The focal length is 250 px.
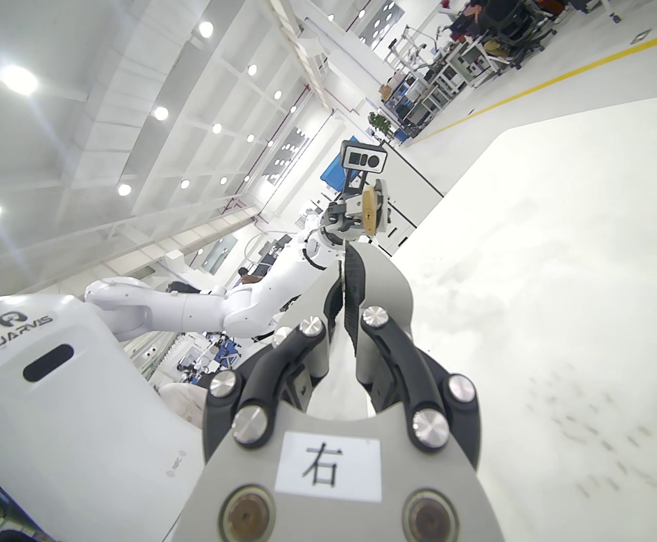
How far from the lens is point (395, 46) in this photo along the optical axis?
5.272 metres

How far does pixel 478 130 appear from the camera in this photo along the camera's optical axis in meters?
3.145

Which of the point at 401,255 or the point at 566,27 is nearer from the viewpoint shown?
the point at 401,255

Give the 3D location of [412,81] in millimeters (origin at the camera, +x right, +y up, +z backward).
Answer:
(1786, 3834, -5209)

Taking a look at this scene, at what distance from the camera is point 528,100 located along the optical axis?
95.46 inches

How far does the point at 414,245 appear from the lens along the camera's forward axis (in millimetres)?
628

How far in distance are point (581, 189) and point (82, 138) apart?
445.9cm

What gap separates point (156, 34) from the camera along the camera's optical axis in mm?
2584

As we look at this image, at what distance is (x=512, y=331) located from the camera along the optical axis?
0.255 meters

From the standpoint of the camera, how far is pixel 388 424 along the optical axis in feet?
0.194

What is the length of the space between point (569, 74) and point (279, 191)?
533.0cm

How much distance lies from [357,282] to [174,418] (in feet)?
1.596

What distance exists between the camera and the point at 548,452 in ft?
0.535

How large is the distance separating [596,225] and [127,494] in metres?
0.651

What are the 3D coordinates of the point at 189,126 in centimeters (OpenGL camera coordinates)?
(-238.6, 220.8, -398.0)

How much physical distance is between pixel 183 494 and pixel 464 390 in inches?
17.85

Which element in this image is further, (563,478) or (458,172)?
(458,172)

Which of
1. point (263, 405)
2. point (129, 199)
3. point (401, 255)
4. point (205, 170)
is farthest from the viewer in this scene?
point (205, 170)

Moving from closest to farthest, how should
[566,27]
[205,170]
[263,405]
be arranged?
[263,405] < [566,27] < [205,170]

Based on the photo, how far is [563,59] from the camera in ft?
7.337

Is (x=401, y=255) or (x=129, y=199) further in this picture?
(x=129, y=199)

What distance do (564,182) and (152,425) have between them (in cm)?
70.1

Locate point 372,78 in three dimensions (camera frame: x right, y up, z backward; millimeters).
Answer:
(849, 3678, -4909)
